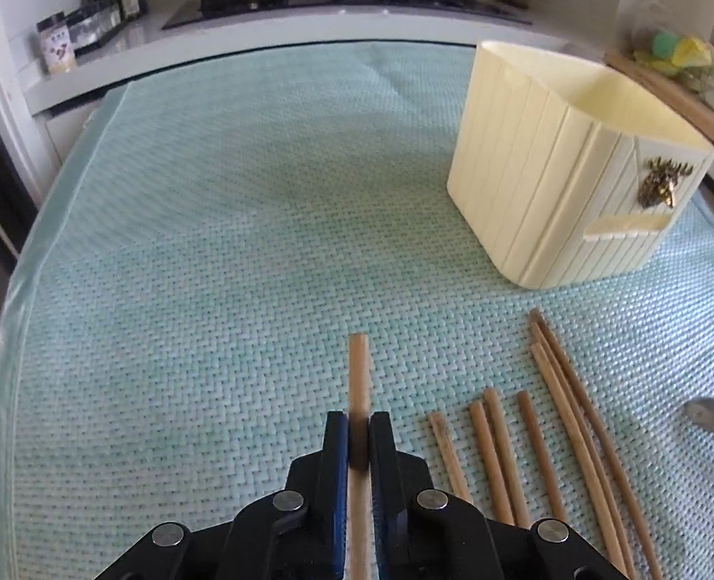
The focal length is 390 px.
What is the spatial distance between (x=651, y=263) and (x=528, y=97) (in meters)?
0.210

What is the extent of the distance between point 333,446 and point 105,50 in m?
0.748

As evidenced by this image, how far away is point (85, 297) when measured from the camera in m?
0.222

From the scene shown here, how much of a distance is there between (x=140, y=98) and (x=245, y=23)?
0.200 meters

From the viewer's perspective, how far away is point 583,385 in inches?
7.61

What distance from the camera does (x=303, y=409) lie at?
0.609 ft

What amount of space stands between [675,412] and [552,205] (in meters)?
0.163

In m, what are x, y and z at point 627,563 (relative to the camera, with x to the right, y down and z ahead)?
(0.141, 0.136, 0.126)

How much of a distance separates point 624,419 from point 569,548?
0.175 metres

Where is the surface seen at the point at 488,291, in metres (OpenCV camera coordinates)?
(0.084, 0.000, 0.238)

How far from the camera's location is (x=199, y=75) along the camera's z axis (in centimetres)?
46.8

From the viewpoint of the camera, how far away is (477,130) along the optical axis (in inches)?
9.24

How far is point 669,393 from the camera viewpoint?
194mm

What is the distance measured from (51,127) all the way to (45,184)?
10.5cm

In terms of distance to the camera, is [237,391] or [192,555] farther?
[237,391]

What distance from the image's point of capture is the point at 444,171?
323 millimetres

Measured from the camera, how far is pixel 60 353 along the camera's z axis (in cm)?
19.4

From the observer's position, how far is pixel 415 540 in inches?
2.55

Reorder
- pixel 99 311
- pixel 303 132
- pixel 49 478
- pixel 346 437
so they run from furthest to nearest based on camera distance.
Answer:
pixel 303 132 → pixel 99 311 → pixel 49 478 → pixel 346 437

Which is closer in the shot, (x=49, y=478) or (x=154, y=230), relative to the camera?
(x=49, y=478)

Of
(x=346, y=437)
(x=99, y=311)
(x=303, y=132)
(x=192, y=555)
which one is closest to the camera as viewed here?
(x=192, y=555)

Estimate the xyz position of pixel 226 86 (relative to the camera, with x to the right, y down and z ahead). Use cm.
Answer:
(-16.7, -26.7, 43.7)
